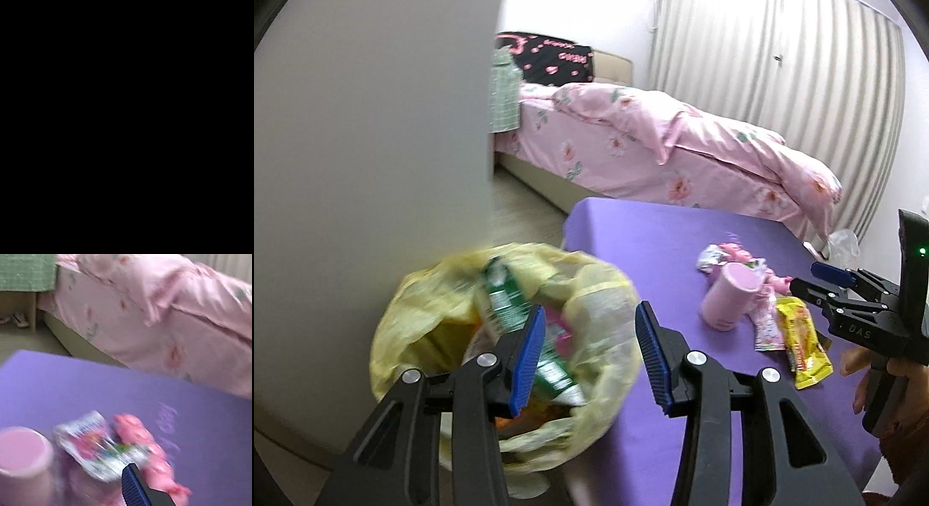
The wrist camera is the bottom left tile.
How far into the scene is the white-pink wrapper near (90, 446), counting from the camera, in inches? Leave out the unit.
9.7
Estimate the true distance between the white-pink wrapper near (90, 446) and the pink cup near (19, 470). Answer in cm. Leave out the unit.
10.2
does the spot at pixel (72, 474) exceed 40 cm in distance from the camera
no
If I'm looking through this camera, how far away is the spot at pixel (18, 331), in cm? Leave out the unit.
178.4
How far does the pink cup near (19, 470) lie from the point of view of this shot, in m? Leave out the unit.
0.151
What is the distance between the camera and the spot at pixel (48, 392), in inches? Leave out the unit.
13.6
